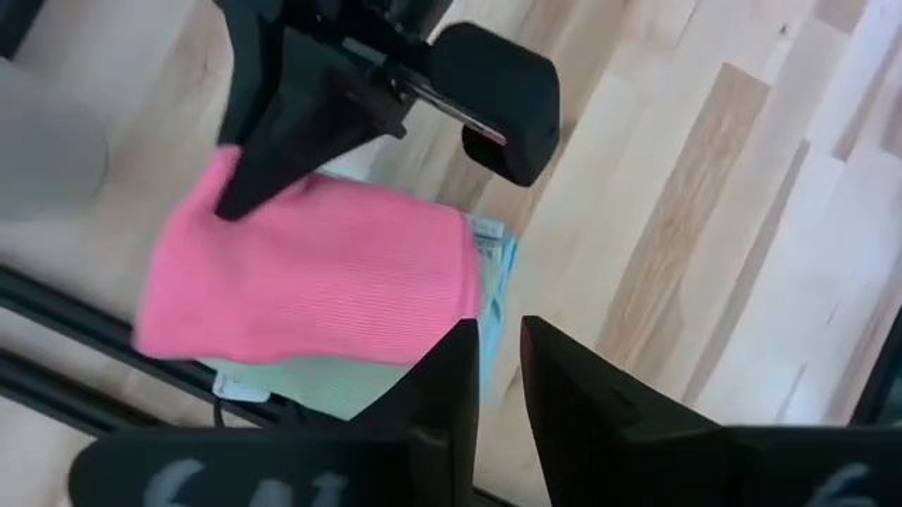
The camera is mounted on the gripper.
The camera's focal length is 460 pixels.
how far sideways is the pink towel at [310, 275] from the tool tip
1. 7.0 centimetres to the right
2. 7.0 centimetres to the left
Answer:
2
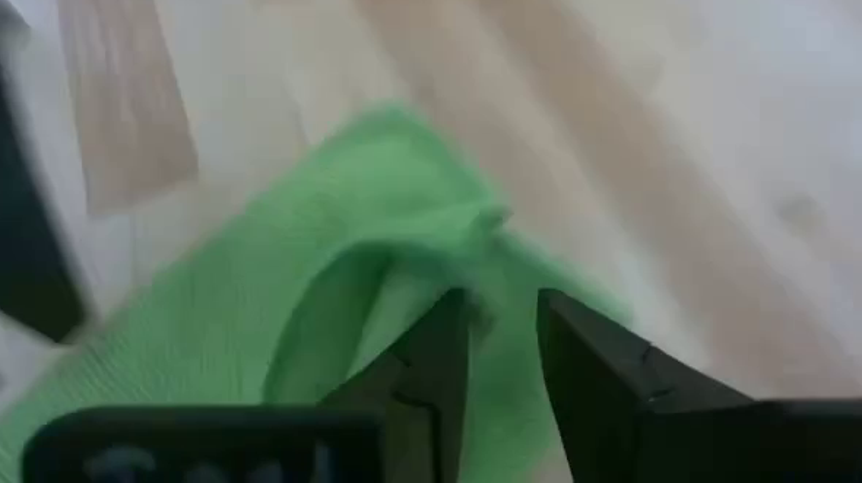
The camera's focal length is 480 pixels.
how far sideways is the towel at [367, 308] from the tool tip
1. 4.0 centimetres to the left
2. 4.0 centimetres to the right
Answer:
1
